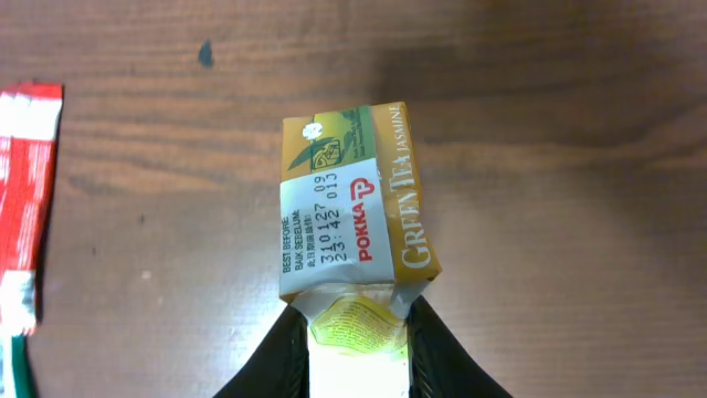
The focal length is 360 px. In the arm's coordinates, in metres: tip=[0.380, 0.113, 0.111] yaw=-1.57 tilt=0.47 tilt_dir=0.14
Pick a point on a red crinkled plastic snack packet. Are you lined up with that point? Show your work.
Red crinkled plastic snack packet: pixel (30, 101)
Going straight down, the gripper lands at: (349, 329)
Gap right in the picture: about -0.209 m
Gap up in the picture: about 0.097 m
Picture right, in the arm's axes = (cos(yaw), sin(yaw)) = (cos(-1.57), sin(-1.57)) = (0.001, -1.000)
Picture up, in the arm's axes = (-sin(yaw), cos(yaw)) = (1.000, 0.001)
Move = gap right * picture right + gap up * picture up = -0.209 * (0.001, -1.000) + 0.097 * (1.000, 0.001) = (0.097, 0.209) m
Goal = tip + move = (0.380, 0.113) + (0.097, 0.209) = (0.477, 0.322) m
Length of the move = sqrt(0.097^2 + 0.209^2) = 0.230 m
Lined up (within 0.02 m)? 0.230 >= 0.02, so no
